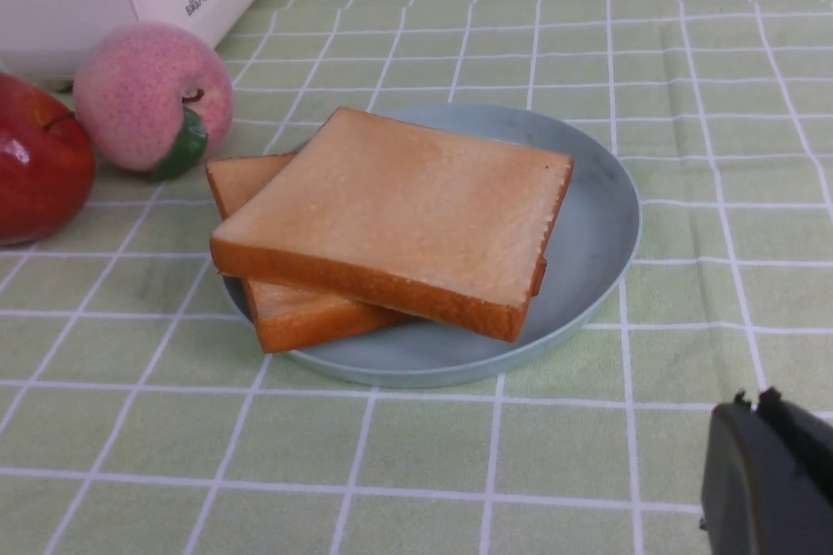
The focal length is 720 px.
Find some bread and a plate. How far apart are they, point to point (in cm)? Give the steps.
Bread: pixel (402, 218), depth ≈ 28.5 cm
Plate: pixel (415, 355), depth ≈ 28.6 cm
Difference across the image ≈ 5.5 cm
Depth difference = 28.6 - 28.5 = 0.1 cm
Distance = sqrt(difference across the image^2 + depth difference^2) = sqrt(5.5^2 + 0.1^2) = 5.5 cm
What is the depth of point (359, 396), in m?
0.278
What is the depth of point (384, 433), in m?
0.264
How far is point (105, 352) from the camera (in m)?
0.307
